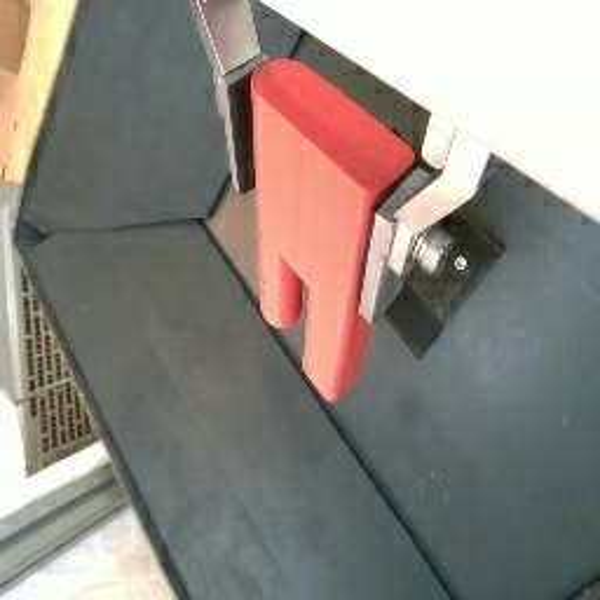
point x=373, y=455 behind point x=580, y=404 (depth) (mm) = 93
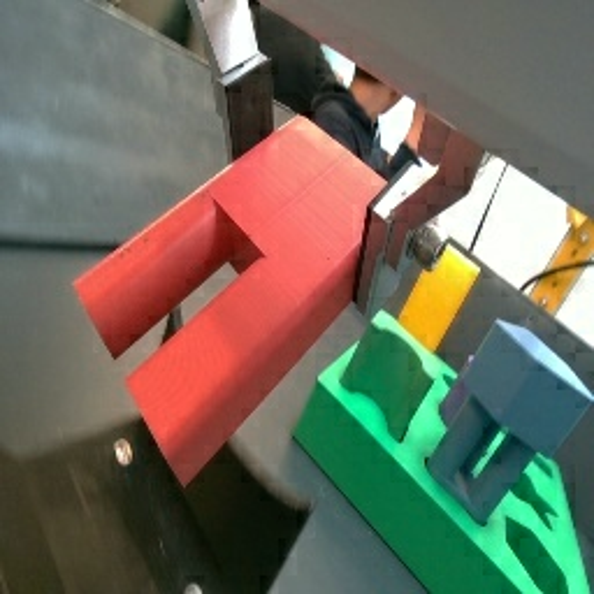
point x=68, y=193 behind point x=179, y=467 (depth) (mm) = 239
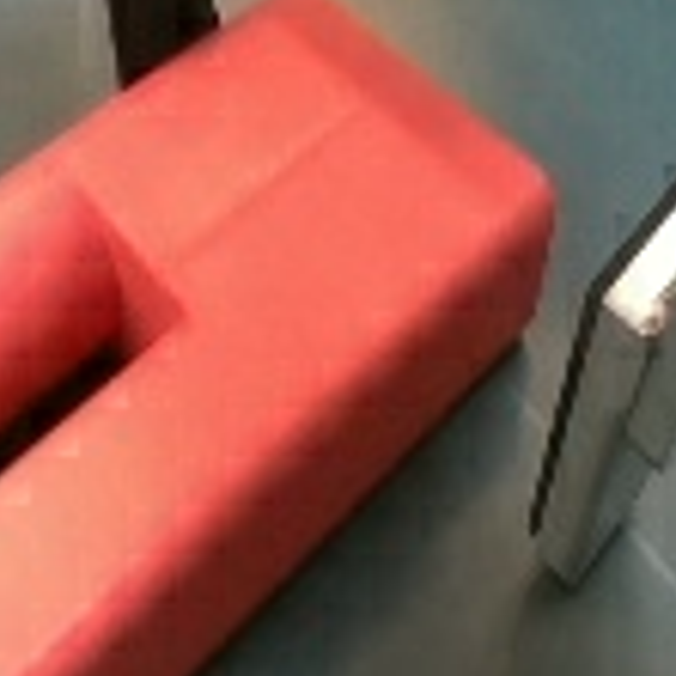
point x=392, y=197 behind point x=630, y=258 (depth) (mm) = 26
